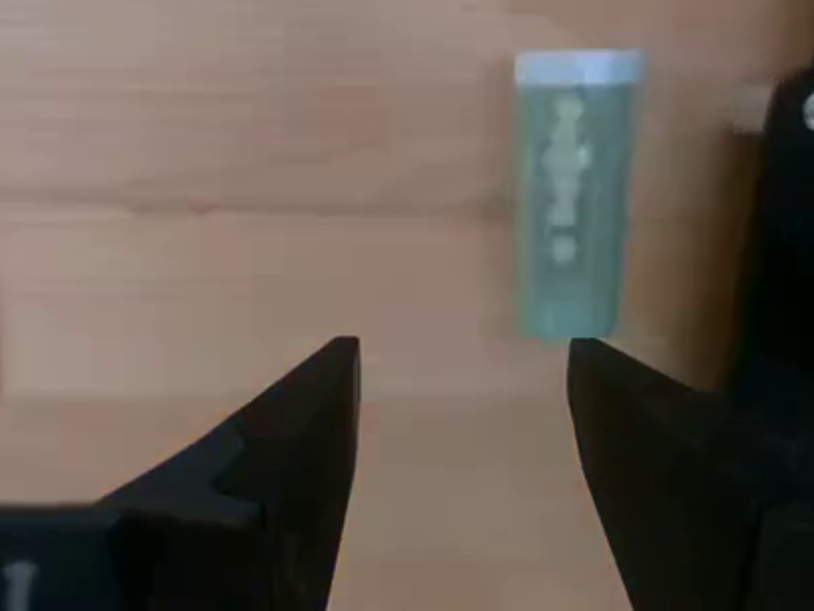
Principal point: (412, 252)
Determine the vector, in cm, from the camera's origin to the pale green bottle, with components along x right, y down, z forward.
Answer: (3.8, -1.4, 14.5)
